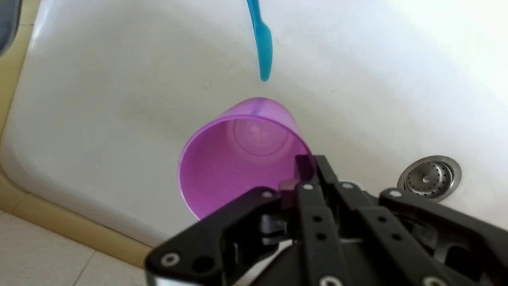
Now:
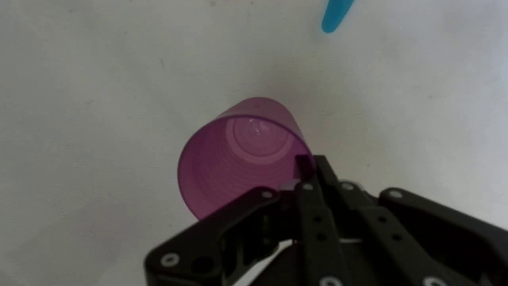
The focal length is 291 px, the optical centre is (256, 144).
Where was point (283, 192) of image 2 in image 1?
on the gripper
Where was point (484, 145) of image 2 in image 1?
[375, 105]
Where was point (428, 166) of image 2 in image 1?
[350, 126]
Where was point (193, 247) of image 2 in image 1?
on the gripper
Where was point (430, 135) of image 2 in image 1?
[342, 110]
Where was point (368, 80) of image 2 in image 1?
[297, 95]
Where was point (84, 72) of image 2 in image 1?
[155, 141]
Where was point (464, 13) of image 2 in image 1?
[329, 49]
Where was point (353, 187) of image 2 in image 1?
on the gripper
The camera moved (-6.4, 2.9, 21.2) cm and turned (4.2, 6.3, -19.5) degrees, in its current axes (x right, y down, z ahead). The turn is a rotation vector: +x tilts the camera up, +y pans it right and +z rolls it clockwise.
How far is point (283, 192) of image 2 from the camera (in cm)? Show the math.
Match in image 1: it moves with the camera, so can't triangulate
Depth by eye ≈ 13.1 cm
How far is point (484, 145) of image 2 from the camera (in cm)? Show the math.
Match in image 1: (375, 105)
Lens distortion: small
With the camera's turn undone = (375, 105) rotated by (-4.2, -6.3, 19.5) degrees = (342, 162)
Parallax in x = 342 - 484 = -142 px
Pixels from centre = 342 - 256 = 86 px
Depth = (focal length · move right - pixels from centre · move ahead) / parallax = (291 · (-6.4) - 86 · 21.2) / (-142) = (-1862.4 - 1823.2) / (-142) = -3685.6 / (-142) = 26.0 cm
